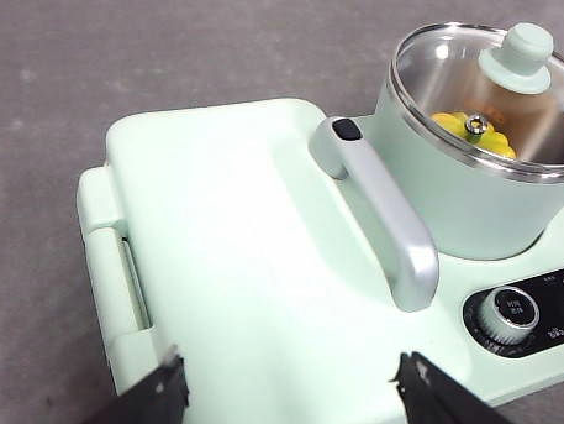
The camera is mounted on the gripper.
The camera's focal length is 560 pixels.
The lid at column 502, row 100 lies to the gripper's right.
The along-axis distance from the fingertips to the lid at column 502, row 100 works out to 11.4 in.
To aim directly at the lid at column 502, row 100, the end effector must shift, in its own camera frame, up.
